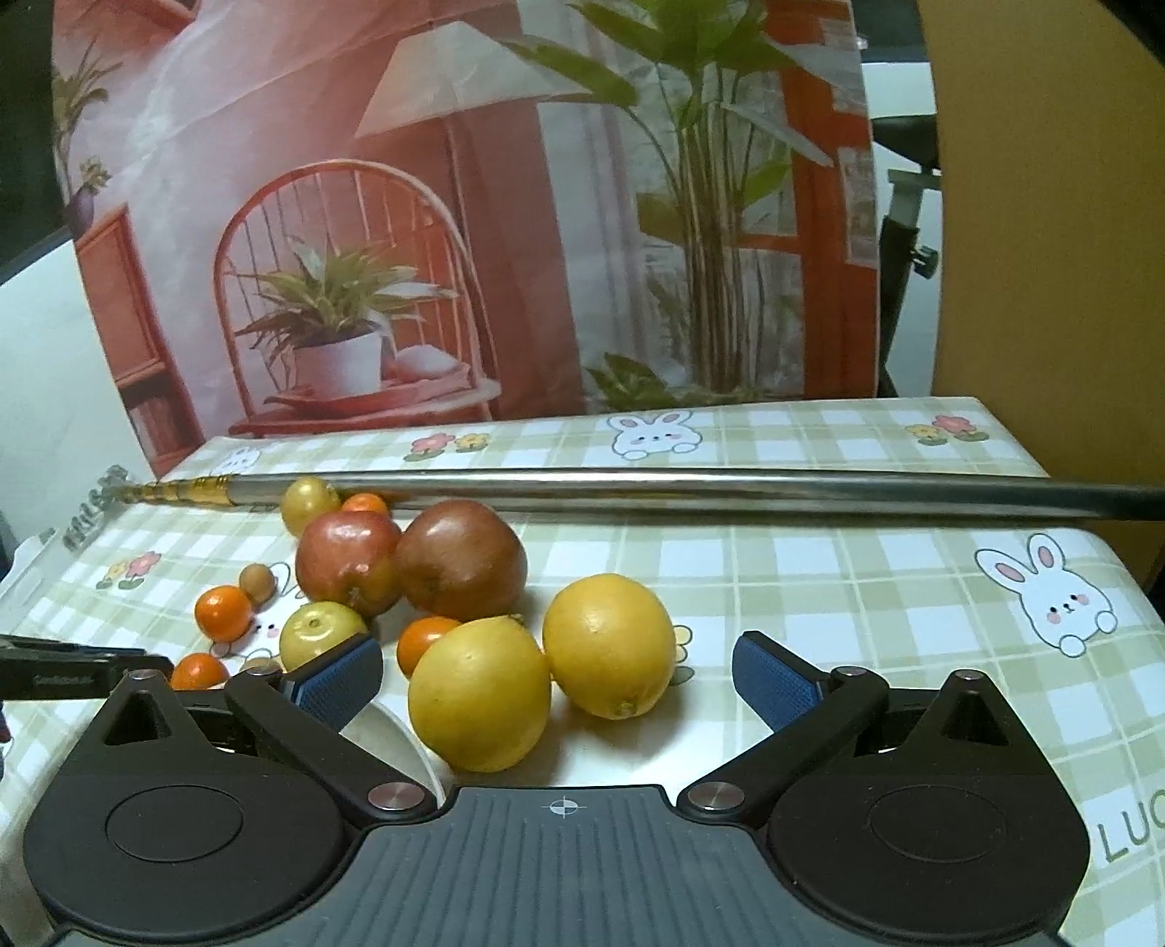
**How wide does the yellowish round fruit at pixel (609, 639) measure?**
2.0in

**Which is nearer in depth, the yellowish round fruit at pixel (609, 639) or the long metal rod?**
the yellowish round fruit

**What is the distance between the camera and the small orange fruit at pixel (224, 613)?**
11.3in

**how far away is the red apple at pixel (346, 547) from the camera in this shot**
10.8in

